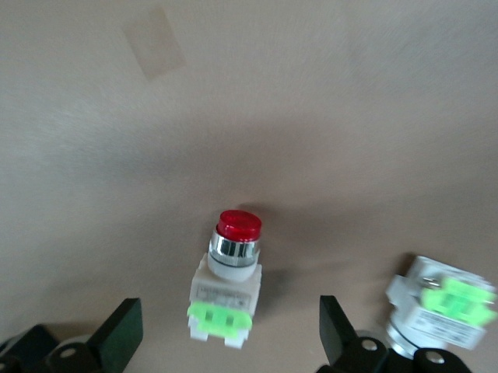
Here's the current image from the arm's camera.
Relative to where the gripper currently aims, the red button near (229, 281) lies 0.1cm left and 1.2cm up.
